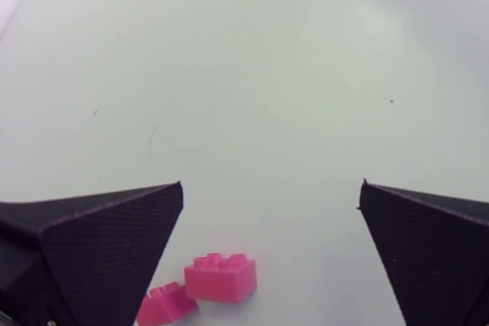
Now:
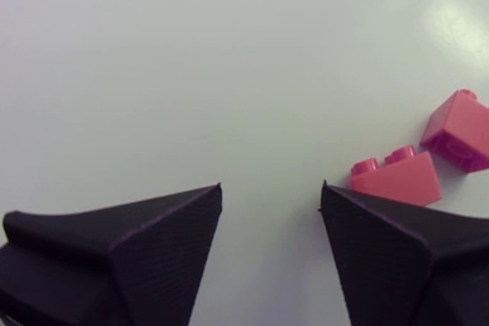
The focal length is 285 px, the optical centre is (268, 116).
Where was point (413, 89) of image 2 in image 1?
[187, 237]
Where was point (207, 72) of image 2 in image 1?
hidden
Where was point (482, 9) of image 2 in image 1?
[245, 132]
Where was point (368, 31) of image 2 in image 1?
hidden
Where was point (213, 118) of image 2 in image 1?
hidden
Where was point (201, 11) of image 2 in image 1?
[71, 194]
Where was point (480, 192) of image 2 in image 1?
[258, 303]
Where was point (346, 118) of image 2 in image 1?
hidden
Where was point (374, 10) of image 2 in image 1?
[154, 174]
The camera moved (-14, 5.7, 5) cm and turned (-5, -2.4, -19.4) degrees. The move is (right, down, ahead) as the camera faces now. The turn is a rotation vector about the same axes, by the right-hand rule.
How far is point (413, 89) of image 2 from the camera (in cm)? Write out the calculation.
In image 1: (187, 237)
Lens distortion: too large to triangulate
Depth ~ 13.0 cm
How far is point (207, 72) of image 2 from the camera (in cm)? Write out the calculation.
In image 1: hidden, so can't triangulate
Depth ~ 15.7 cm
